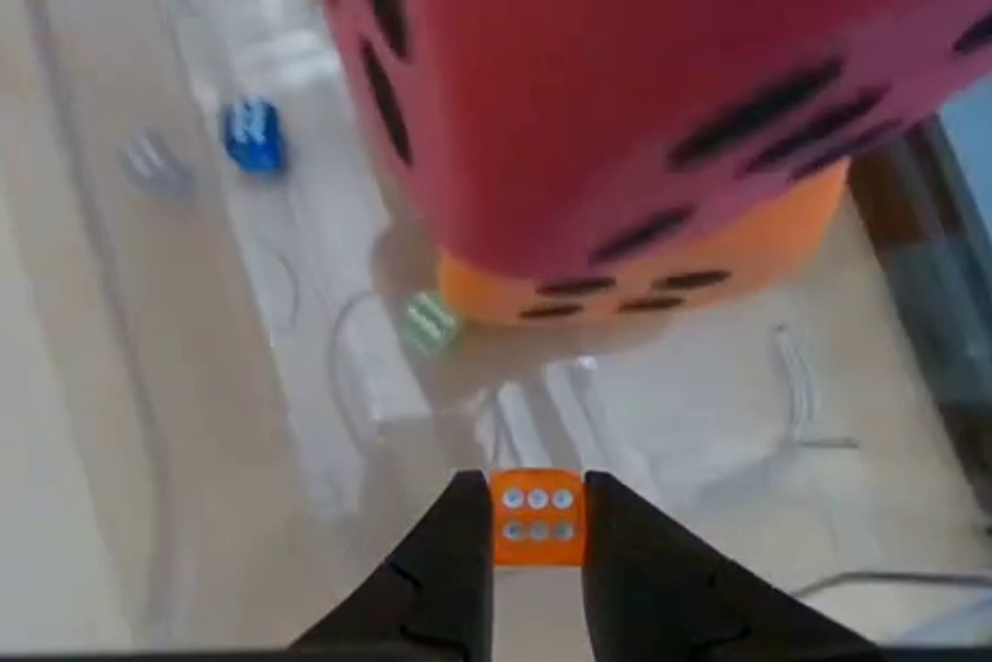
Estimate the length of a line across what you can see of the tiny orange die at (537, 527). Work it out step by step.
Physical span ≈ 1.4 cm
Edge pixels: (537, 468), (537, 565)
Apparent span = 565 - 468 = 97 px
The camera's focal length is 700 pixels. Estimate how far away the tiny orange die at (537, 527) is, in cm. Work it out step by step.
Distance from the camera = focal length · physical span / apparent span = 700 · 1.4 / 97 = 10.1 cm
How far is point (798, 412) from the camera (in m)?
0.208
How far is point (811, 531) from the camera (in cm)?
20.4
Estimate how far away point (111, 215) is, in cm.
19.8
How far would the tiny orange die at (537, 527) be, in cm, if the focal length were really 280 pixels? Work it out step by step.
Distance from the camera = focal length · physical span / apparent span = 280 · 1.4 / 97 = 4.0 cm
